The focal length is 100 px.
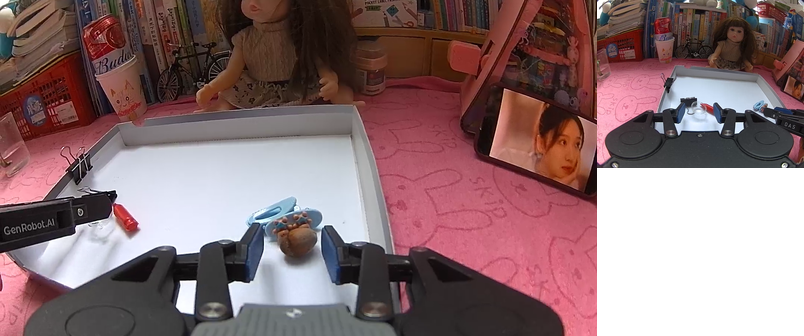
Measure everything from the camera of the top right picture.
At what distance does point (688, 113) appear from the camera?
0.602 ft

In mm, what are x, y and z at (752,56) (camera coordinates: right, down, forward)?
(248, -119, 396)

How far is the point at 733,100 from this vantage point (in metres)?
0.234

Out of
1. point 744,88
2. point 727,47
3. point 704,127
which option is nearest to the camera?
point 704,127

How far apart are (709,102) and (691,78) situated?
10.3 cm

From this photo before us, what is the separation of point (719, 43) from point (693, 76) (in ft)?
0.573

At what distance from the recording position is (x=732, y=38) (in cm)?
31.9

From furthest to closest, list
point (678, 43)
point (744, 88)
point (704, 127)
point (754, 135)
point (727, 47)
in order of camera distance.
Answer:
point (678, 43) > point (727, 47) > point (744, 88) > point (704, 127) > point (754, 135)

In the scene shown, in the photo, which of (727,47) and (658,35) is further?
(727,47)

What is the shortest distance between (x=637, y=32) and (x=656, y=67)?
178mm

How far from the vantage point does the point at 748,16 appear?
362mm

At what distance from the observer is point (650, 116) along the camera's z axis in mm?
80

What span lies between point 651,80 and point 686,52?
20.8 cm

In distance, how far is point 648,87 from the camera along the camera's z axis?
23.5cm

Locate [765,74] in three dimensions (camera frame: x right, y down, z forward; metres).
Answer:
(0.335, -0.038, 0.413)

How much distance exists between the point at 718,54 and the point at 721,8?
0.843ft

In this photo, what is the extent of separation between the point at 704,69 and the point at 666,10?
30.6cm

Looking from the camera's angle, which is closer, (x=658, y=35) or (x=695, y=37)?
(x=658, y=35)

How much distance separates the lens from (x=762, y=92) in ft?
0.901

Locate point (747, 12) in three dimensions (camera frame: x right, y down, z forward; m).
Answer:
(0.255, -0.365, 0.367)

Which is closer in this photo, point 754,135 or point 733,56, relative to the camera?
point 754,135

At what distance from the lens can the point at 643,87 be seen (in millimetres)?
233

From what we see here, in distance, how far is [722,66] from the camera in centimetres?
38.5
